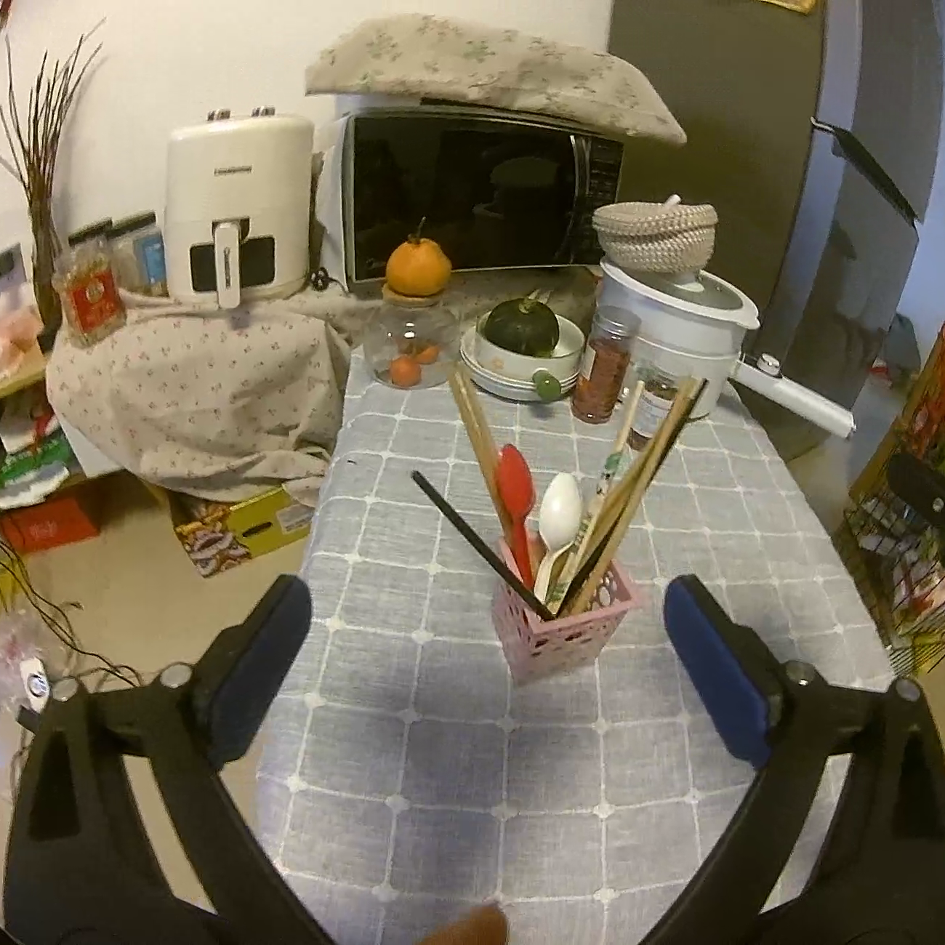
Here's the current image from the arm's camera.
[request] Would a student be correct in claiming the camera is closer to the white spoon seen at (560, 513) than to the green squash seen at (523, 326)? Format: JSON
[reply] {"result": "yes"}
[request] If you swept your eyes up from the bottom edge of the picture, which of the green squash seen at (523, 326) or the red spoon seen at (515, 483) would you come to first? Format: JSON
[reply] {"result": "the red spoon"}
